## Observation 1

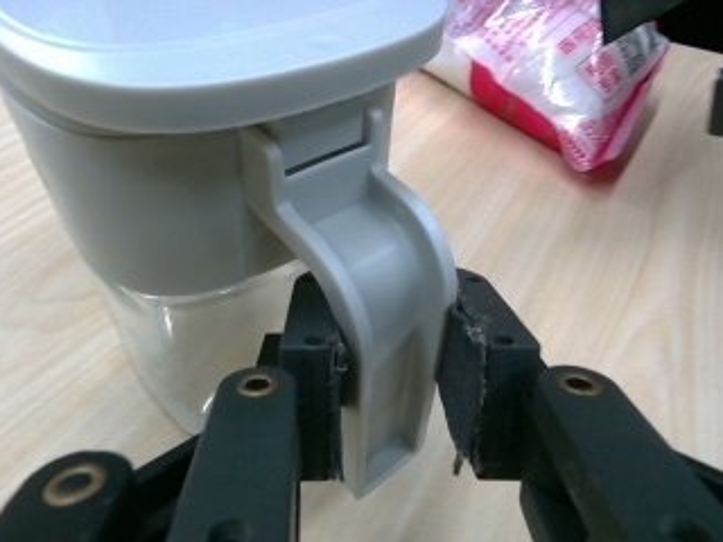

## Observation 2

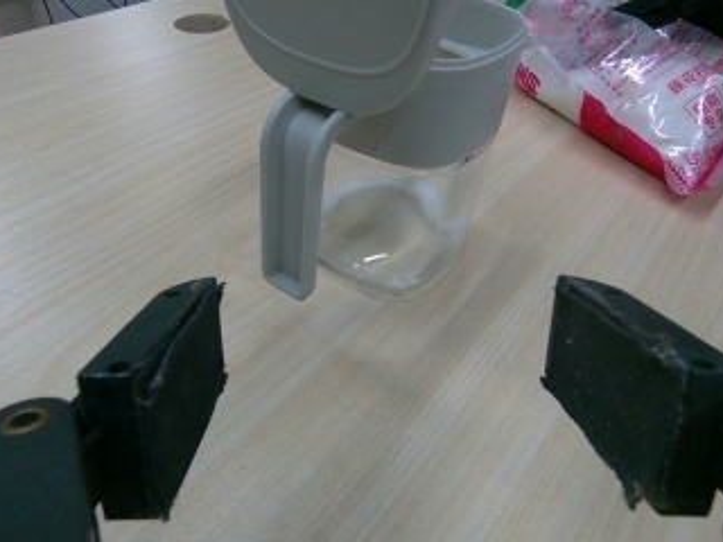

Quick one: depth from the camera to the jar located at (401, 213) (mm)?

Roughly 260mm from the viewpoint.

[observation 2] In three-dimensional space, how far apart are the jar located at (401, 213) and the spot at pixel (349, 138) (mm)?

I get 95mm.

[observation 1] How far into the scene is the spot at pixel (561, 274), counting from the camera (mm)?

The depth is 204mm.

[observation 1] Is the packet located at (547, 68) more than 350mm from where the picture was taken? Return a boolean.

False

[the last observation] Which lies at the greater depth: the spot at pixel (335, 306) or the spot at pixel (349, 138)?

The spot at pixel (335, 306), it's more distant.

